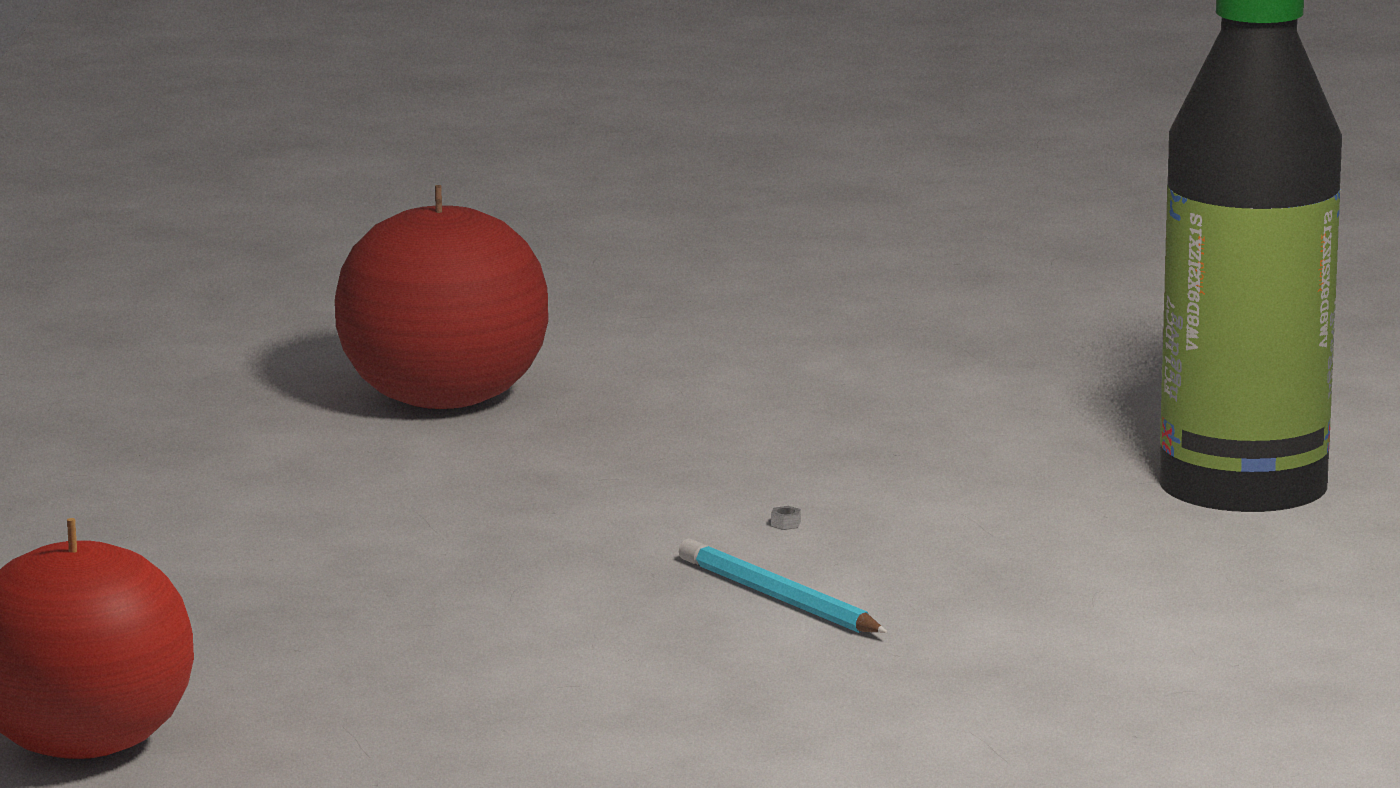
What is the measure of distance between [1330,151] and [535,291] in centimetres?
30.8

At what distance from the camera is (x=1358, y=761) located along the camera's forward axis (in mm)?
1226

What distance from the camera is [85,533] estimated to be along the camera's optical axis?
1423mm

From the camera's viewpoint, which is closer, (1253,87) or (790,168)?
(1253,87)

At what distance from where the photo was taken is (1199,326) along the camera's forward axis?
141.8 centimetres

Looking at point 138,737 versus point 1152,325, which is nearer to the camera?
point 138,737

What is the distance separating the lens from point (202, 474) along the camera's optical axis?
4.853 feet

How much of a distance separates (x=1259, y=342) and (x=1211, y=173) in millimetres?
62

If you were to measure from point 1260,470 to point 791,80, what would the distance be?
639 millimetres

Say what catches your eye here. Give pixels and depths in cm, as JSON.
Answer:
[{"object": "bottle", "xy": [1250, 271], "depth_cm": 140.4}]

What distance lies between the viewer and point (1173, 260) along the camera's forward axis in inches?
56.03

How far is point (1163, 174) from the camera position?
1850 millimetres

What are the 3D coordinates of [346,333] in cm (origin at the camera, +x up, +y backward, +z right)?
(2.3, -152.6, -13.2)

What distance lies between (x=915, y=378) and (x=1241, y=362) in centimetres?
19.2

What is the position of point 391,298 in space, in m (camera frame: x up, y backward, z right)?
(0.035, -1.507, -0.114)

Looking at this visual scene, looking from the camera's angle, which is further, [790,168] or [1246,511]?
[790,168]

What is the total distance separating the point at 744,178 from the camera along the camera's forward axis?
1.850 metres

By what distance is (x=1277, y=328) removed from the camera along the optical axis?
141.1 centimetres
